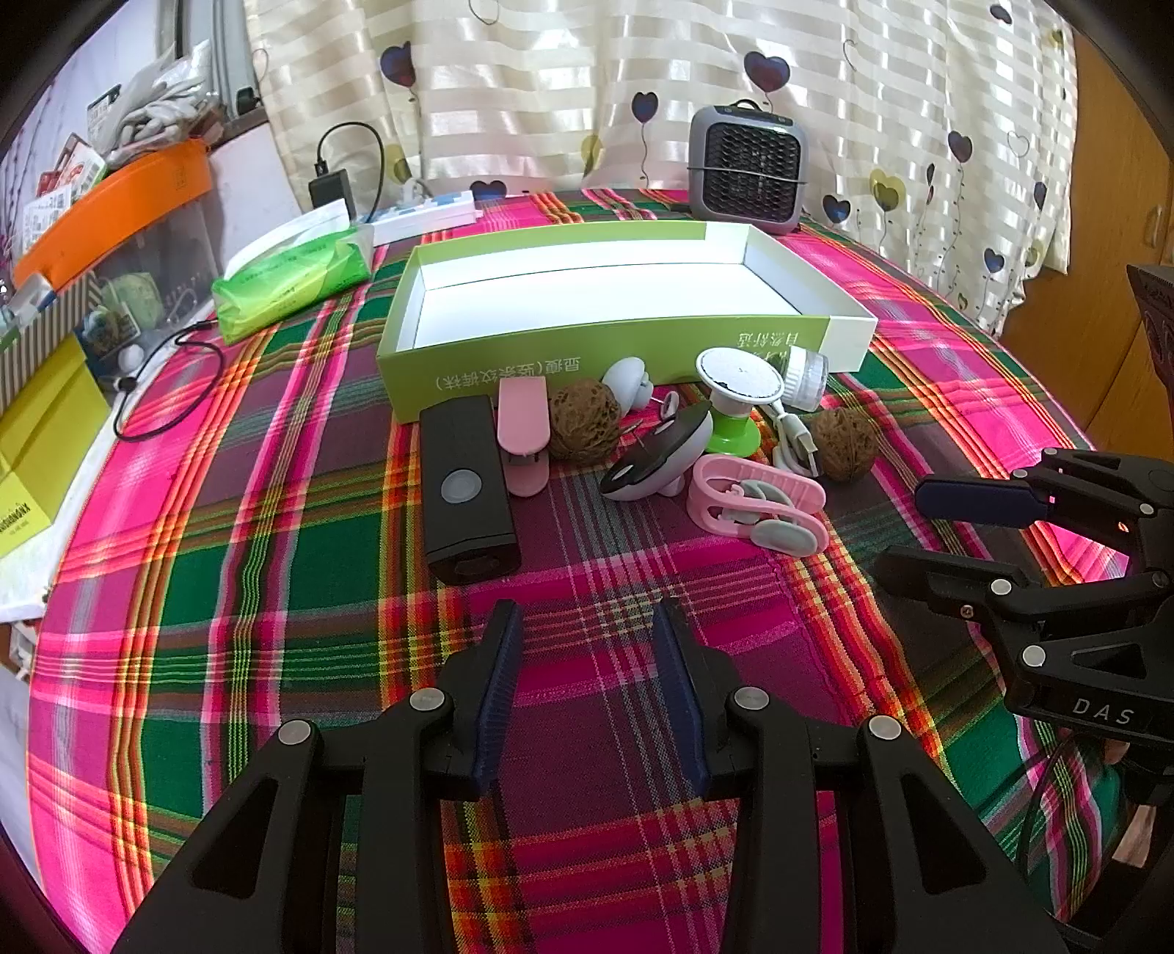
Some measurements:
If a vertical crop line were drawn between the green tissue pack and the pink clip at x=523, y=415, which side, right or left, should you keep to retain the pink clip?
right
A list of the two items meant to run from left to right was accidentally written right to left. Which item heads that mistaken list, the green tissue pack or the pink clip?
the pink clip
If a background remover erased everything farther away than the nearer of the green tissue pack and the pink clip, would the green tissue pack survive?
no
